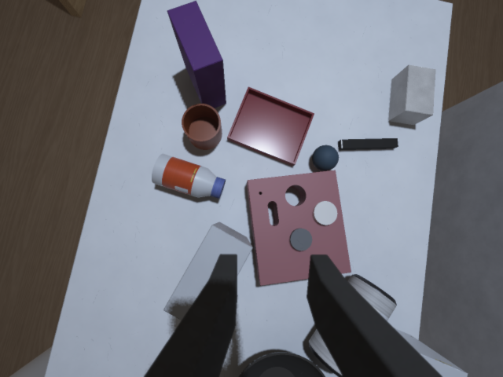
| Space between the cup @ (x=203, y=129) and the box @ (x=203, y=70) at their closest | 0.8 cm |
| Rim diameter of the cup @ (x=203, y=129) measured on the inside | 4.9 cm |
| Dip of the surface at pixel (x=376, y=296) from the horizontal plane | 17° |
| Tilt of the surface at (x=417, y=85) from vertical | 90° |
